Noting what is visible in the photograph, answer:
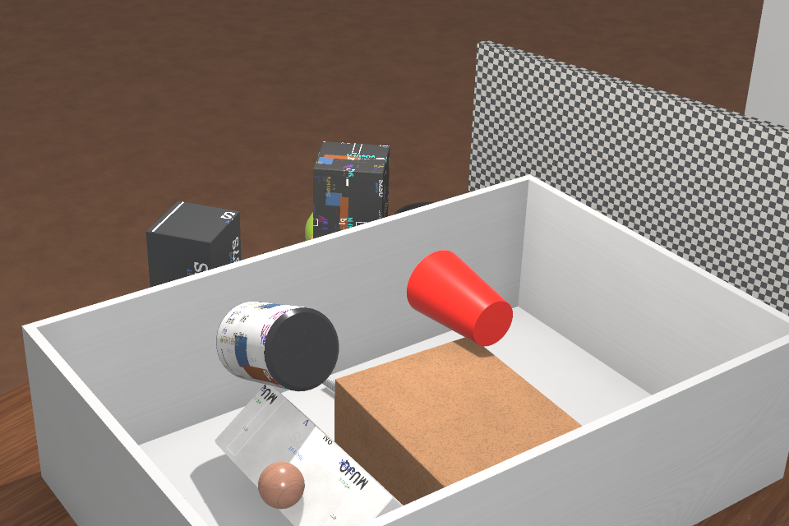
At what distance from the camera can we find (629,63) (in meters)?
4.284

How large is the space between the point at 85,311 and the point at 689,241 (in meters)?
0.879

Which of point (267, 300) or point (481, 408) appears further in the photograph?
point (267, 300)

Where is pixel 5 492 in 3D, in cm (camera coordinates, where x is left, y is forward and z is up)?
(36.7, 121.0, -21.6)

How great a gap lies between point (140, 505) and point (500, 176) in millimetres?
1014

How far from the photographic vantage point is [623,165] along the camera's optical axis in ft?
5.748

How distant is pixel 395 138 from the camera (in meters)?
3.683

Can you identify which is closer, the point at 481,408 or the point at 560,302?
the point at 481,408

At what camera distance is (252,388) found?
4.374 ft

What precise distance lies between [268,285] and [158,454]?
19.8 centimetres

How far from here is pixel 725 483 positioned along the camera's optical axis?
3.935ft

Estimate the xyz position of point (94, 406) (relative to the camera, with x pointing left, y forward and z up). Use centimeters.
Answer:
(24.5, 104.6, -11.7)

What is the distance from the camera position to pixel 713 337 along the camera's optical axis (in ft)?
4.187

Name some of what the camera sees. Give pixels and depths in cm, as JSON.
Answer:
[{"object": "ball", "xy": [281, 485], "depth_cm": 107.5}, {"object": "cup", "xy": [459, 298], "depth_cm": 126.5}]

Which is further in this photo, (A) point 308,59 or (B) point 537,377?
(A) point 308,59

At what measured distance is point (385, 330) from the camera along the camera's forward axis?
1415mm

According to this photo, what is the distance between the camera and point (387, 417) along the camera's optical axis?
1169 mm

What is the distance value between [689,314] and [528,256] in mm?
247
